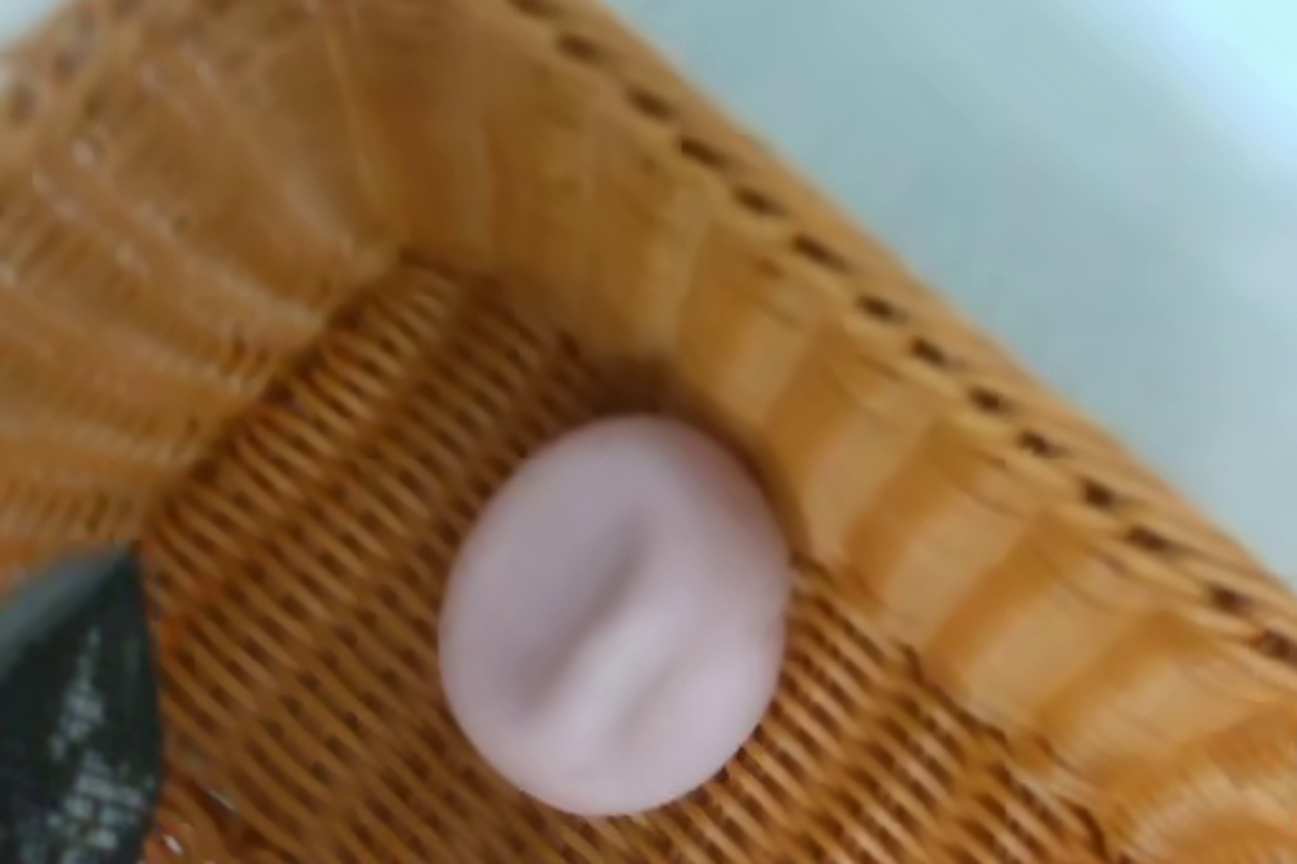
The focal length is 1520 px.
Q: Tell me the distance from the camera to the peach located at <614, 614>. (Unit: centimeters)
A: 27.4 cm or so.
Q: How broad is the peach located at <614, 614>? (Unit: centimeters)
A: Around 7.1 cm, I'd say.
